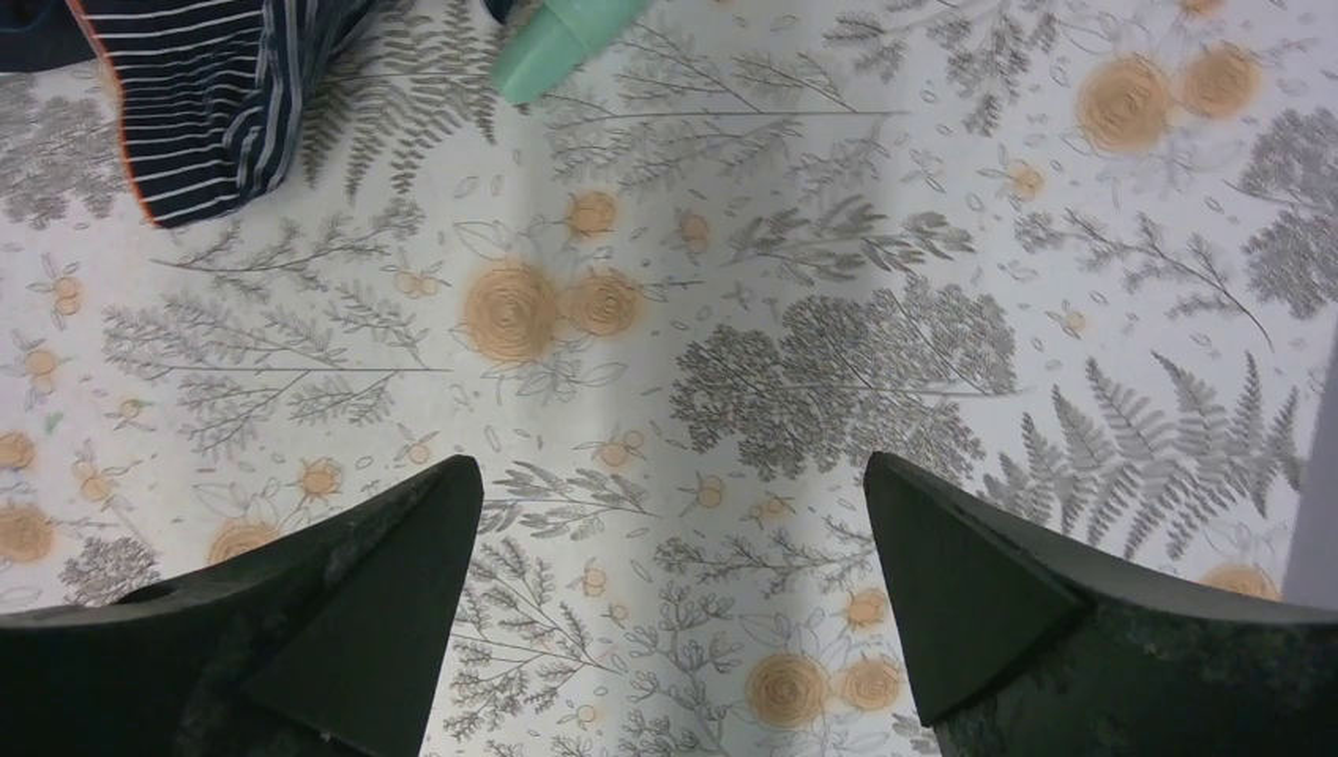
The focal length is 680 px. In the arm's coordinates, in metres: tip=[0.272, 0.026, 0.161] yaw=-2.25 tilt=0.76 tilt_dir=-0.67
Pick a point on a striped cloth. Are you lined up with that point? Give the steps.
Striped cloth: at (215, 62)
Where the gripper would land if lowered vertically: (676, 386)
Offset right in the image ≈ -0.175 m
Offset up in the image ≈ 0.130 m
Image right, in the arm's axes = (cos(yaw), sin(yaw)) = (cos(-2.25), sin(-2.25)) = (-0.628, -0.778)
Image up, in the arm's axes = (-sin(yaw), cos(yaw)) = (0.778, -0.628)
Move = offset right × image right + offset up × image up = -0.175 × (-0.628, -0.778) + 0.130 × (0.778, -0.628) = (0.211, 0.055) m
New position = tip + move = (0.272, 0.026) + (0.211, 0.055) = (0.483, 0.081) m
Length of the move = √(0.211² + 0.055²) = 0.218 m
Lined up (within 0.02 m)? 0.218 ≥ 0.02, so no
